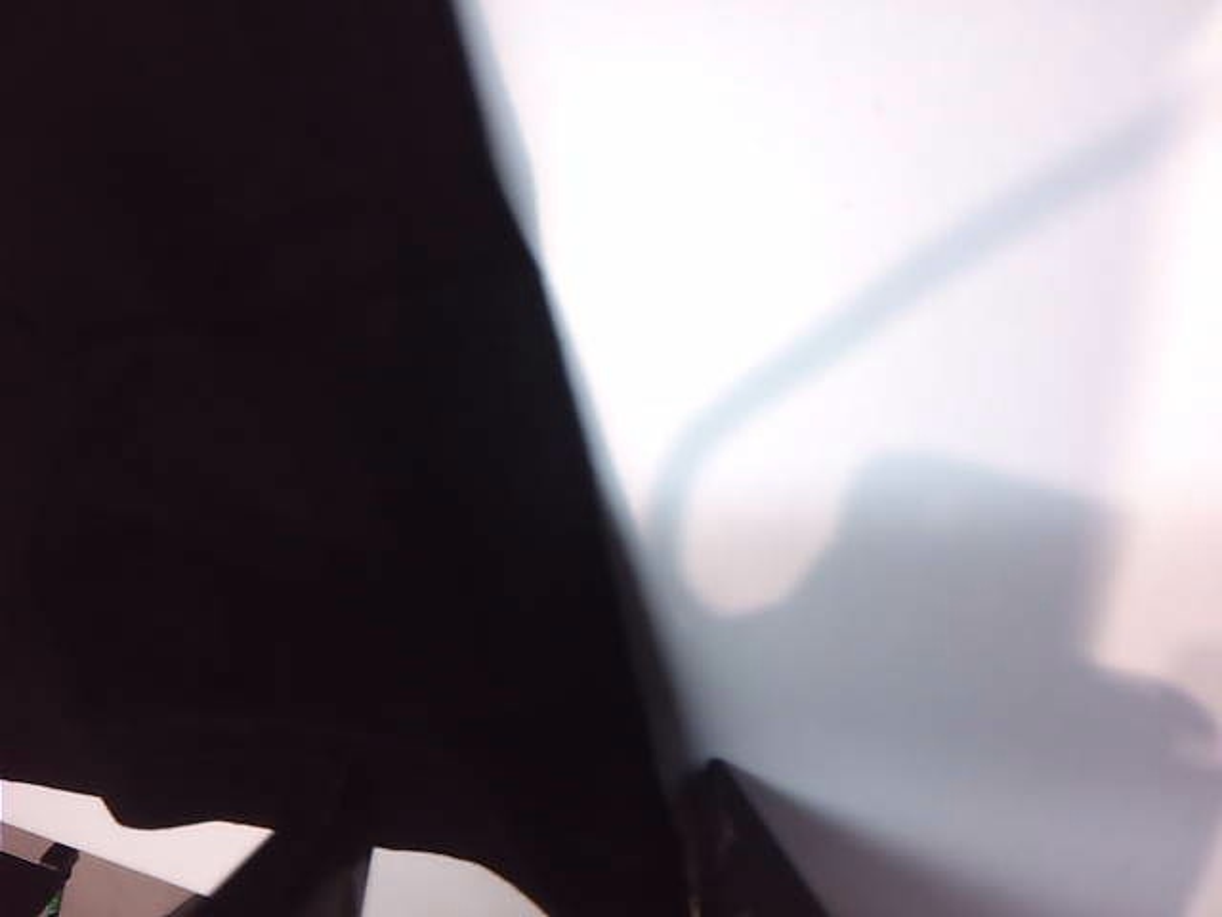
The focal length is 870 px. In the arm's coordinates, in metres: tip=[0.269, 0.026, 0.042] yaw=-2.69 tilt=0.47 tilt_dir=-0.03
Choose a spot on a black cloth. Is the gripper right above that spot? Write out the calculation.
Black cloth: at (308, 581)
Spot straight below the gripper: (598, 721)
Error right in the image: about -0.043 m
Error up in the image: about 0.011 m
Image right, in the arm's axes = (cos(yaw), sin(yaw)) = (cos(-2.69), sin(-2.69)) = (-0.900, -0.436)
Image up, in the arm's axes = (-sin(yaw), cos(yaw)) = (0.436, -0.900)
Move = error right * image right + error up * image up = -0.043 * (-0.900, -0.436) + 0.011 * (0.436, -0.900) = (0.043, 0.009) m
Goal = tip + move = (0.269, 0.026) + (0.043, 0.009) = (0.312, 0.035) m
Distance to move = sqrt(0.043^2 + 0.009^2) = 0.044 m
Lined up (within 0.02 m)? 0.044 >= 0.02, so no
